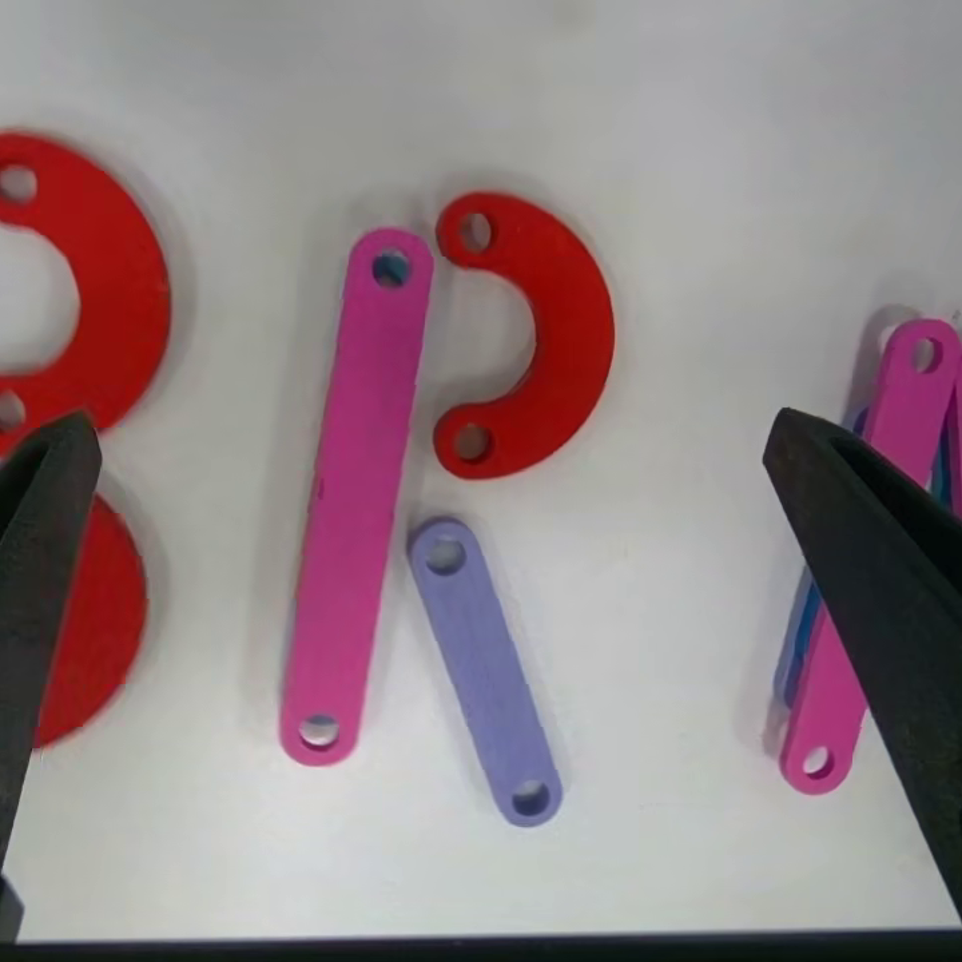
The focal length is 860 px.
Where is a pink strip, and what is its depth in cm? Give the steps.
Position in the image: (390, 265)
Endpoints: (315, 764), (396, 231)
Span in pixels = sqrt((396 - 315)**2 + (764 - 231)**2) = 539 px
Real span ~ 13.0 cm
Distance from the camera = focal length * real span / span in pixels = 860 * 13.0 / 539 = 20.7 cm
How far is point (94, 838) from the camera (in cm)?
21.8
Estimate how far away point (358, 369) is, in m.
0.201
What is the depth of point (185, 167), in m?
0.199
